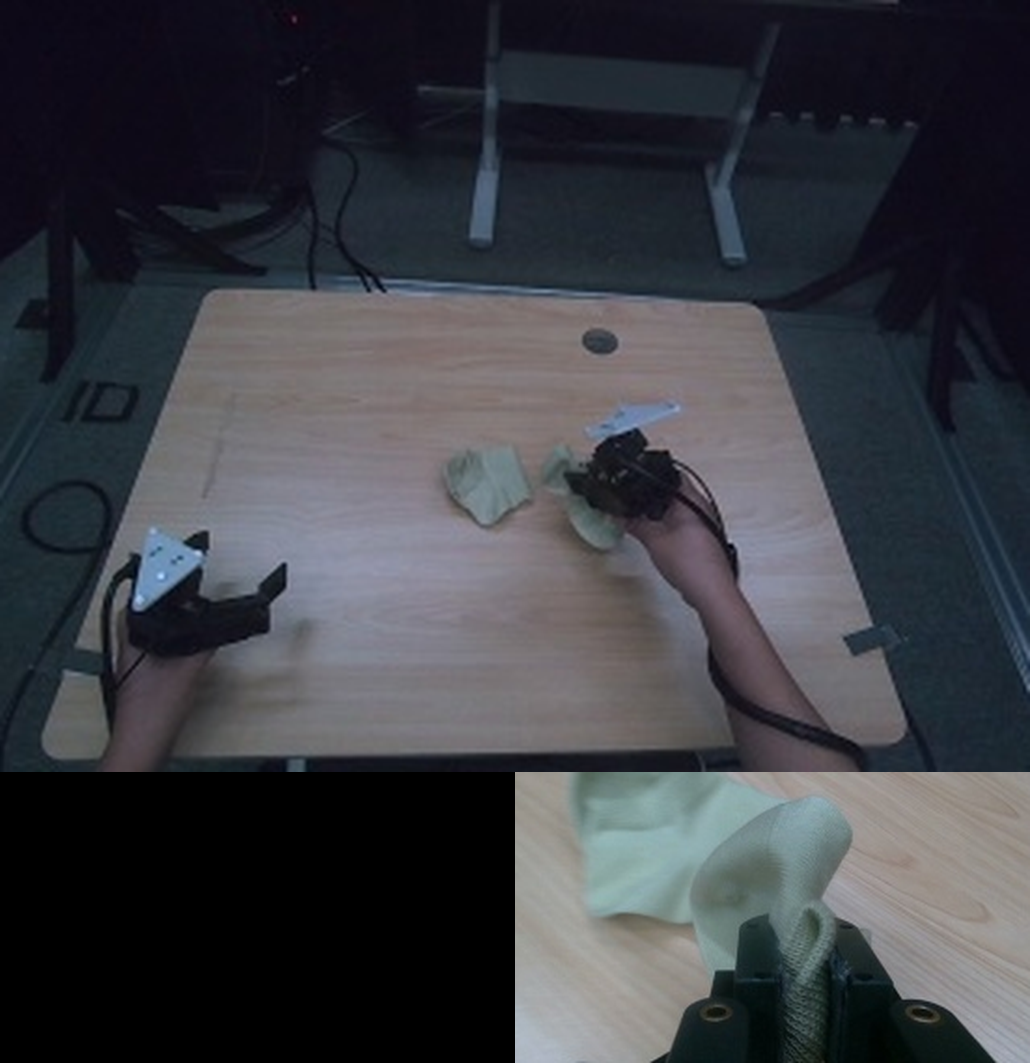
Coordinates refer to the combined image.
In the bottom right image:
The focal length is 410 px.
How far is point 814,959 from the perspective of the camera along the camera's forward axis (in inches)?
3.46

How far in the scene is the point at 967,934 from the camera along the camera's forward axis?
187 millimetres

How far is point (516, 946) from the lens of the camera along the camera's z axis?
17.5cm

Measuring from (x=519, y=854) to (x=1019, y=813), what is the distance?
0.26 meters

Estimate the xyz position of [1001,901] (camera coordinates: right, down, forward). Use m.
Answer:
(0.108, -0.007, 0.196)

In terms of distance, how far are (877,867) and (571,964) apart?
0.487 ft

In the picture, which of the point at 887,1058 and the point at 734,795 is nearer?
the point at 887,1058

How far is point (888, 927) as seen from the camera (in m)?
0.19

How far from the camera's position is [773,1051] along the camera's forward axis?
0.252 ft

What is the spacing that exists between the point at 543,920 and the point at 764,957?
14.3 cm

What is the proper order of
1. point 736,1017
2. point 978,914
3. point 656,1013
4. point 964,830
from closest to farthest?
point 736,1017
point 656,1013
point 978,914
point 964,830

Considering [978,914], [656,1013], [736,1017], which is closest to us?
[736,1017]

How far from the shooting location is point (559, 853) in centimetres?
19.8

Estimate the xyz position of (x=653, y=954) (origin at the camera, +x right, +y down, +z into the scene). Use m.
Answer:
(-0.052, 0.016, 0.176)

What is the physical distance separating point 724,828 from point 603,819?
58mm

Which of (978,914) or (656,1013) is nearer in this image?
(656,1013)

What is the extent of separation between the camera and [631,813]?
19.8cm

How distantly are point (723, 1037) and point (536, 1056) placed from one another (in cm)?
13.1

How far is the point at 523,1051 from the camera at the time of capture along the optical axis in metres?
0.16

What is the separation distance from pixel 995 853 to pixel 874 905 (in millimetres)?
71

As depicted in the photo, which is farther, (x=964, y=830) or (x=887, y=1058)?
(x=964, y=830)

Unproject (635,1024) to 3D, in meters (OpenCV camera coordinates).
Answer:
(-0.056, 0.044, 0.163)

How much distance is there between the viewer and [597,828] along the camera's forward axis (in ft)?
0.61
